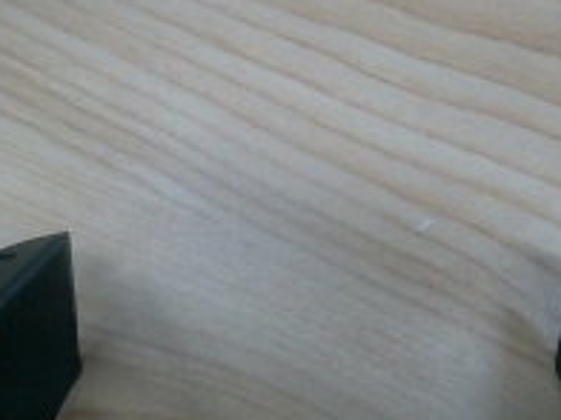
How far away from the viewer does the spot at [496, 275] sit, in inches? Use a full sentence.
The distance from the camera to the spot at [496, 275] is 4.5 inches.
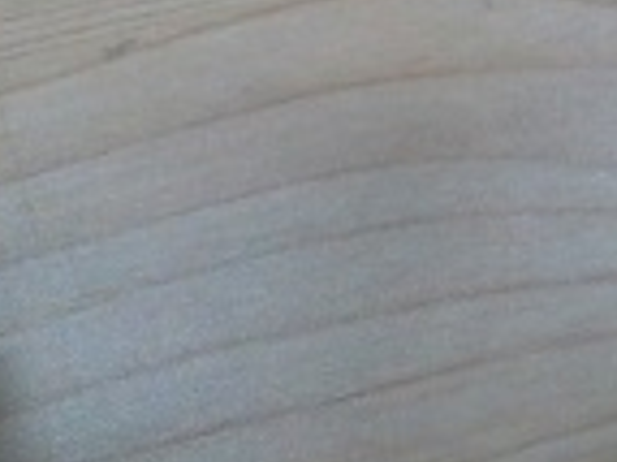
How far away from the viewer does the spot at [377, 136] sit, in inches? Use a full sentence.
The distance from the camera to the spot at [377, 136] is 4.5 inches.
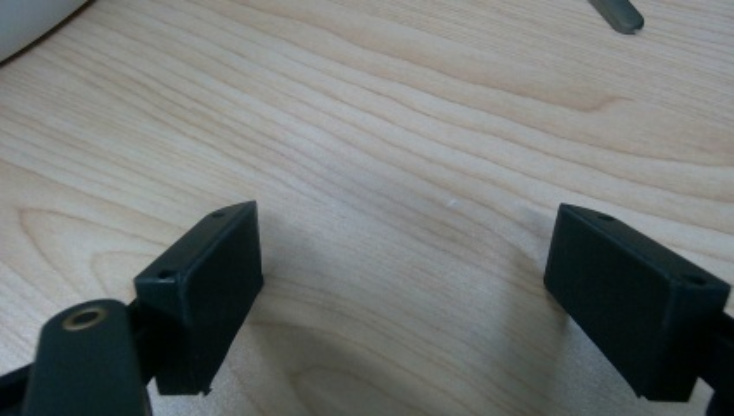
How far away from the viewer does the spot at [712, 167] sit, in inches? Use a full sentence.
The distance from the camera to the spot at [712, 167] is 4.8 inches.
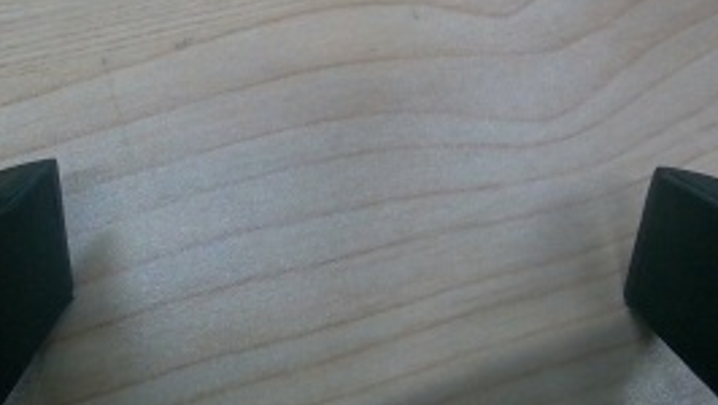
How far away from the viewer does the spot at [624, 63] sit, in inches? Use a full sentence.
The distance from the camera to the spot at [624, 63] is 4.9 inches.
